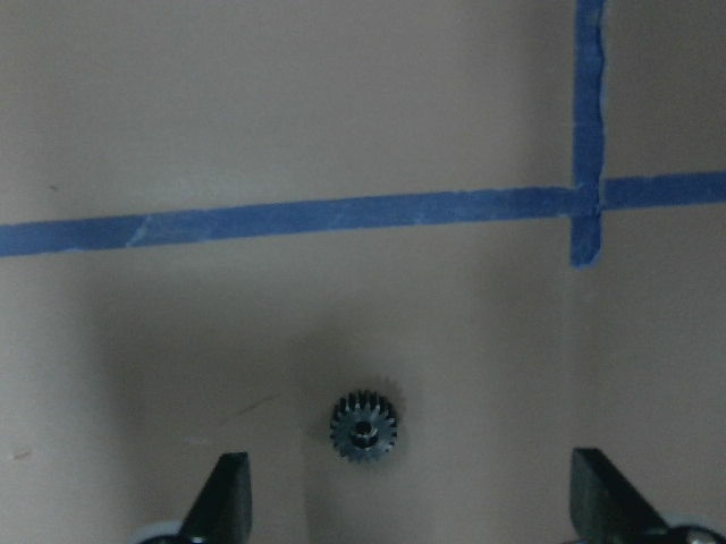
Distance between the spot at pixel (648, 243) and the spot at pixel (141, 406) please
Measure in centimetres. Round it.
17cm
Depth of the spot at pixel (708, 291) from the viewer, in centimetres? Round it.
17cm
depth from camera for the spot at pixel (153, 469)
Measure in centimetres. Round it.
18cm
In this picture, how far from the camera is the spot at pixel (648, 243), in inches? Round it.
7in
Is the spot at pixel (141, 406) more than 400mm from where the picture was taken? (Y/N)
N
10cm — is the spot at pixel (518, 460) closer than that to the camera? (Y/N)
N
